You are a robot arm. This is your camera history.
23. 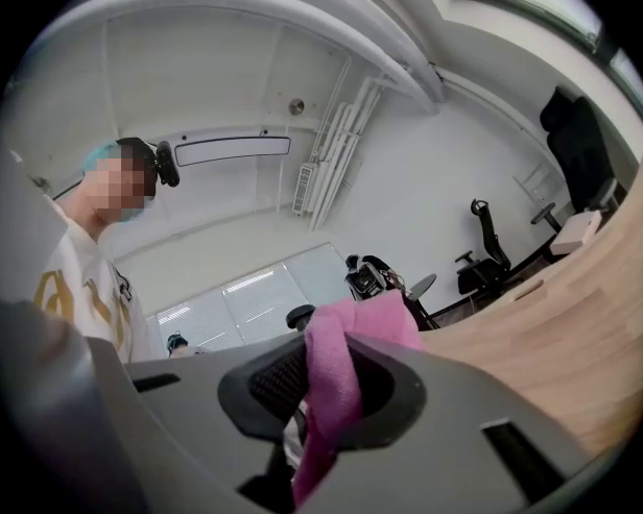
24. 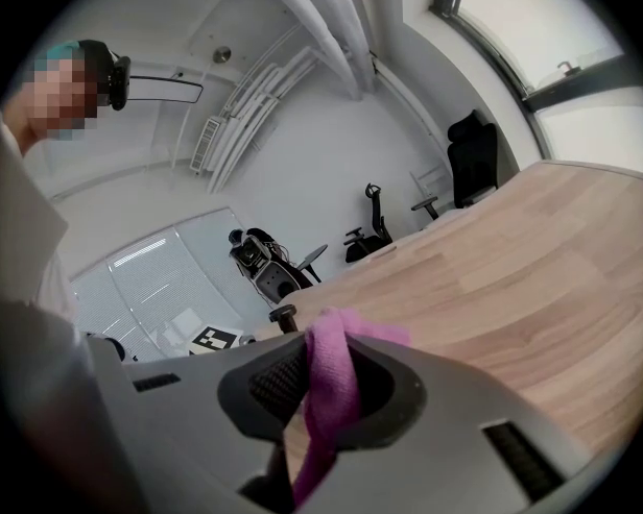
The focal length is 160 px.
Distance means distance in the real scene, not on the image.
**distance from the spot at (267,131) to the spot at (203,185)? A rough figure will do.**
Measured in 3D, the distance from the spot at (267,131) to the spot at (203,185) is 1.5 m.

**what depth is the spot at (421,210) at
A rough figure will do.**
Judging by eye, the spot at (421,210) is 1.8 m from the camera.

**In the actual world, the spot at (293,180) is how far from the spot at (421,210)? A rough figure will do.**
Measured in 3D, the distance from the spot at (293,180) to the spot at (421,210) is 1.9 m.

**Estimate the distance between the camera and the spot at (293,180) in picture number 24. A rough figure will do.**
The spot at (293,180) in picture number 24 sits 2.3 m from the camera.

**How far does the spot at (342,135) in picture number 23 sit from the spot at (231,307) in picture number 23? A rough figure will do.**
As the crow flies, the spot at (231,307) in picture number 23 to the spot at (342,135) in picture number 23 is 2.9 m.

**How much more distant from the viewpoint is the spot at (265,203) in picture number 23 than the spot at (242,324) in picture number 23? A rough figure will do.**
Seen from the camera, the spot at (265,203) in picture number 23 lies further off than the spot at (242,324) in picture number 23 by about 0.9 m.

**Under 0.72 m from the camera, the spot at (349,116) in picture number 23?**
No

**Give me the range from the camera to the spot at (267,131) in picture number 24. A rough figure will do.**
From the lens, the spot at (267,131) in picture number 24 is about 2.1 m away.

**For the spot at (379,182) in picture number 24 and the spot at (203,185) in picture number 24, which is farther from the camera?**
Of the spot at (379,182) in picture number 24 and the spot at (203,185) in picture number 24, the more remote from the camera is the spot at (203,185) in picture number 24.

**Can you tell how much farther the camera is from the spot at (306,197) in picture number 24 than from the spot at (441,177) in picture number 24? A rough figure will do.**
The depth gap between the spot at (441,177) in picture number 24 and the farther spot at (306,197) in picture number 24 is 0.8 m.

